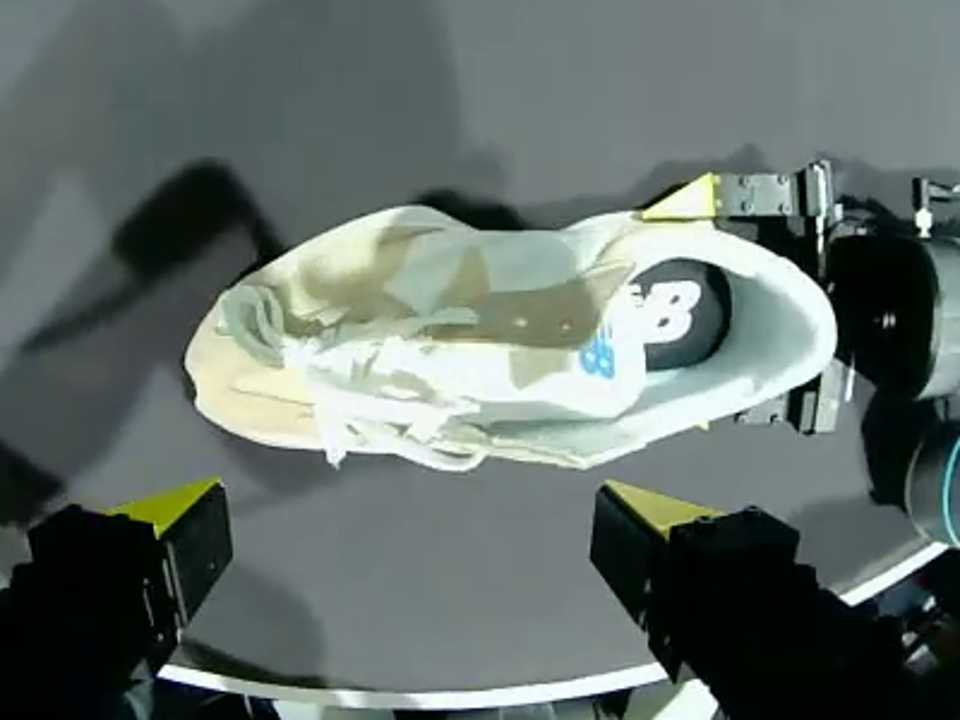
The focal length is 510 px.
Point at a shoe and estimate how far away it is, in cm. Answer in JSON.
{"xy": [416, 334], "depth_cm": 17.9}
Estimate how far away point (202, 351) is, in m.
0.221
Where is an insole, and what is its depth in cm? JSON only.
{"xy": [682, 296], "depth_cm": 22.1}
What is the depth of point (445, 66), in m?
0.244
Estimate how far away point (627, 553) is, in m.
0.089
